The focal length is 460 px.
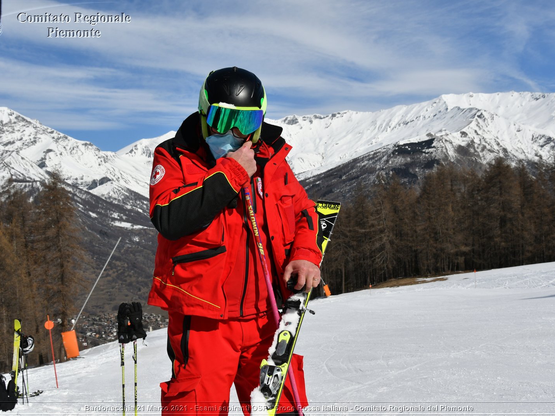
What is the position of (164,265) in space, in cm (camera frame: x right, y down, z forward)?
(-58, 30, 240)

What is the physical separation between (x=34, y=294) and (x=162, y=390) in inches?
1314

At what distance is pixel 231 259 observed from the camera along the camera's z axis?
247 centimetres

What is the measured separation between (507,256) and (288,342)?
56.7 m

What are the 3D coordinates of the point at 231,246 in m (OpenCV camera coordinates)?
(-0.24, 0.20, 2.47)

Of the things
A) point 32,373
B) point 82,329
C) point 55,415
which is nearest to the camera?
point 55,415

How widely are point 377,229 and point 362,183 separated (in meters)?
7.41

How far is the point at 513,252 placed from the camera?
50.9 metres

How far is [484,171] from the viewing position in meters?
50.9

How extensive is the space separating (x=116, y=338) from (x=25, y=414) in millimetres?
44803

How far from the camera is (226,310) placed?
2368mm

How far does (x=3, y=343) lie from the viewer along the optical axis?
30473mm

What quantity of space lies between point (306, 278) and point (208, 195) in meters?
0.74

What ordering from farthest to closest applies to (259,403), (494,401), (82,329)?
1. (82,329)
2. (494,401)
3. (259,403)

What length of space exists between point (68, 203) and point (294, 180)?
97.6 ft

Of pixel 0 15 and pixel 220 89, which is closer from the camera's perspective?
pixel 220 89

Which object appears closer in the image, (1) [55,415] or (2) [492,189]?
(1) [55,415]

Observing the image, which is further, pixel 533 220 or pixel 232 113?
pixel 533 220

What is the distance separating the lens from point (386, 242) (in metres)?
48.3

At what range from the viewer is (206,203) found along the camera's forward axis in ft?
7.46

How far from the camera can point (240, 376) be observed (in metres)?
2.60

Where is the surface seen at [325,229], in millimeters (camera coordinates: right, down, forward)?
(352, 156, 3382)

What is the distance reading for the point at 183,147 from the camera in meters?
2.54
